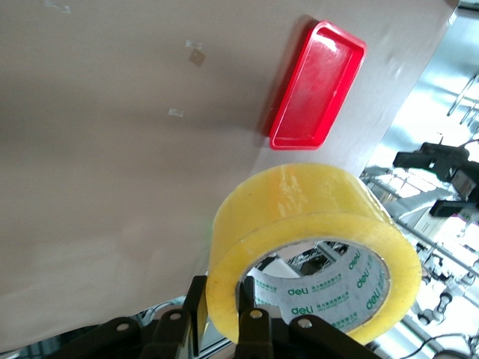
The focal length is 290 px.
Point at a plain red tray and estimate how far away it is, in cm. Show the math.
Location: (319, 87)
Edges: (294, 149), (341, 30)
Size in the image = sqrt((341 - 294)^2 + (149 - 30)^2) = 128 px
Physical size: about 34.1 cm
Depth = focal length * physical size / size in the image = 290 * 34.1 / 128 = 77.3 cm
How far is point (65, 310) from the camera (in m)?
0.686
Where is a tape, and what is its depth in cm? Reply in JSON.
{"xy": [299, 217], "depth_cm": 12.8}
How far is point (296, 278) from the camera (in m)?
0.210
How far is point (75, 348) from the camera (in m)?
0.097
